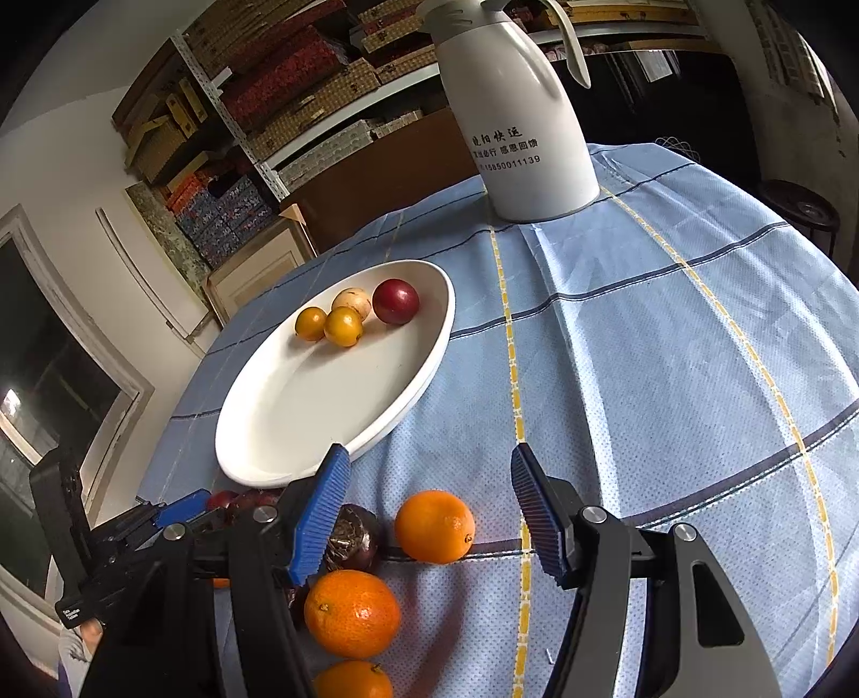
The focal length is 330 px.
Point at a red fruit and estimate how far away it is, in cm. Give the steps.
Location: (395, 296)
Opposite edges: (372, 301), (419, 301)
Apparent span = 419 - 372 = 47 px
Actual span: about 4.1 cm
Distance = focal length * actual span / apparent span = 330 * 4.1 / 47 = 28.8 cm
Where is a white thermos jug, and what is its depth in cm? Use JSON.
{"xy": [508, 100], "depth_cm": 24.3}
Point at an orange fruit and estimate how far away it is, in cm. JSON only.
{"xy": [434, 526], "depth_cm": 13.2}
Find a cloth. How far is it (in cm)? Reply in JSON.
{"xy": [684, 342], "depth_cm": 15.7}
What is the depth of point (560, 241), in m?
0.288
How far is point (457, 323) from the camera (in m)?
0.271
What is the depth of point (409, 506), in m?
0.144
